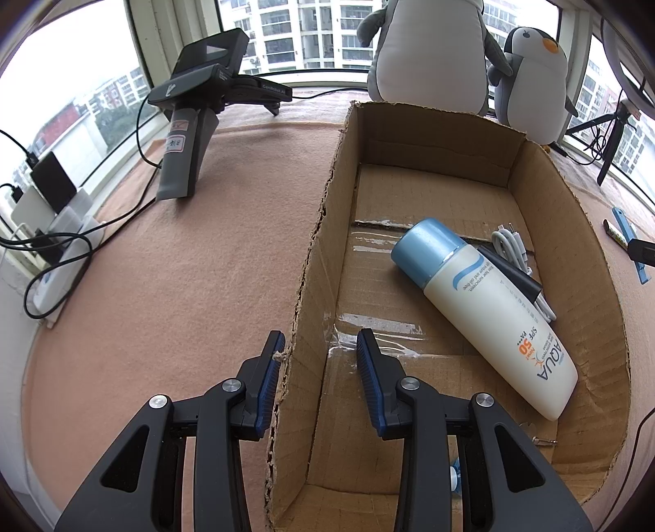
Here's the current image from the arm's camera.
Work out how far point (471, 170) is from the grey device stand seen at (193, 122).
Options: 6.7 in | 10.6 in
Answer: 10.6 in
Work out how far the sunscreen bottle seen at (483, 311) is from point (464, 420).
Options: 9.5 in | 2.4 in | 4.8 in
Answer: 2.4 in
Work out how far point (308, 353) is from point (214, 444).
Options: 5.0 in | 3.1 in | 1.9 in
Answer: 1.9 in
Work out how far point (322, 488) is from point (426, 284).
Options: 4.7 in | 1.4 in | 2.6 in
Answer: 4.7 in
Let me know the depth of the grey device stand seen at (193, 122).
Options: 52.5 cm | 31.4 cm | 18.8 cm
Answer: 18.8 cm
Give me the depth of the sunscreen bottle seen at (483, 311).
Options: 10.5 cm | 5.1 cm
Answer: 10.5 cm
